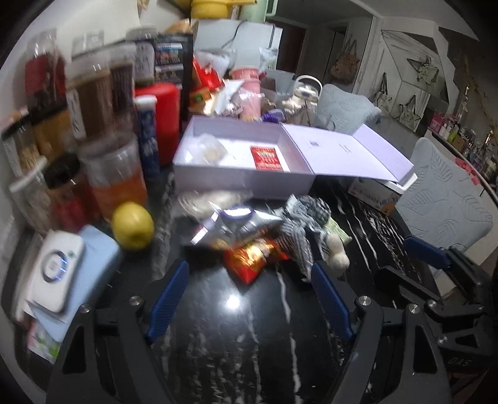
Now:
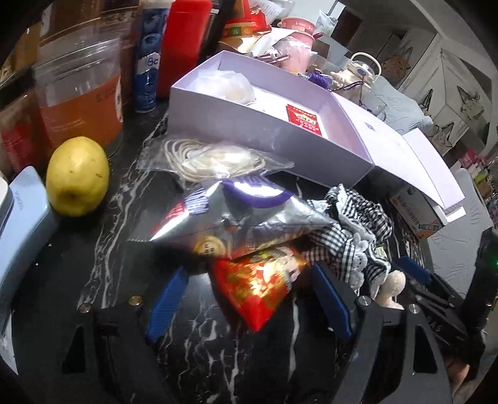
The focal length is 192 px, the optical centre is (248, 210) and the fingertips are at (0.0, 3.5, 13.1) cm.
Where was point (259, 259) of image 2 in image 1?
[246, 247]
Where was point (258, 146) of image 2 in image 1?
[234, 187]
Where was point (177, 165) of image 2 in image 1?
[191, 210]
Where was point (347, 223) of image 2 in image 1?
[295, 216]
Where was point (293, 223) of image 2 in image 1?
[260, 225]
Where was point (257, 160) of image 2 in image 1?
[235, 197]
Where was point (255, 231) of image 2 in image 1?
[241, 233]
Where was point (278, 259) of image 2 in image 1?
[256, 245]
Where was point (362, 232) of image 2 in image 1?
[303, 219]
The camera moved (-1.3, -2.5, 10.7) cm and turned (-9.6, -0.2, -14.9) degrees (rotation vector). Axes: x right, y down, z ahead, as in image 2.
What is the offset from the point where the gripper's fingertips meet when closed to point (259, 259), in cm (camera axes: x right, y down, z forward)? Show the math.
Same point in image 1: (246, 247)
Lens distortion: small
With the camera's turn undone = (246, 247) rotated by (9.6, 0.2, 14.9) degrees = (242, 213)
Disparity in y = 213 − 259 = -46 px
Pixels from centre = 213 − 210 = 3 px
Depth = (focal length × move down − pixels from centre × move ahead) ÷ disparity = (192 × (-2.5) − 3 × 10.7) ÷ (-46) = (-480 − 32.1) ÷ (-46) = -512.1 ÷ (-46) = 11.1 cm
Right of the camera = (x − centre x) × depth ÷ focal length = (259 − 248) × 11.1 ÷ 192 = 0.6 cm
Down from the camera = (y − centre y) × depth ÷ focal length = (259 − 210) × 11.1 ÷ 192 = 2.8 cm
From the fingertips = (right, down, depth) − fingertips = (0.6, 2.8, 11.1) − (0.0, 3.5, 13.1) = (0.6, -0.7, -2.0) cm
Between the fingers? maybe
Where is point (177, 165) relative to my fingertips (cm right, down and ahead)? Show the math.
Same point in image 1: (191, 210)
Lens distortion: small
With the camera's turn undone = (191, 210) rotated by (9.6, 0.2, 14.9) degrees = (197, 163)
Disparity in x = 197 − 177 = 20 px
Pixels from centre = 197 − 248 = -51 px
Depth = (focal length × move right − pixels from centre × move ahead) ÷ disparity = (192 × (-1.3) − (-51) × 10.7) ÷ 20 = (-249.6 − (-545.7)) ÷ 20 = 296.1 ÷ 20 = 14.8 cm
Right of the camera ≈ -5.9 cm
Down from the camera ≈ -3.7 cm
From the fingertips = (right, down, depth) − fingertips = (-5.9, -3.7, 14.8) − (0.0, 3.5, 13.1) = (-5.9, -7.2, 1.7) cm
Between the fingers? no
